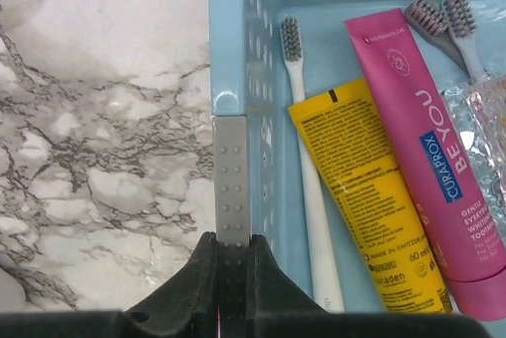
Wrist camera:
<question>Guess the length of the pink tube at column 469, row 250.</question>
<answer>0.148 m</answer>
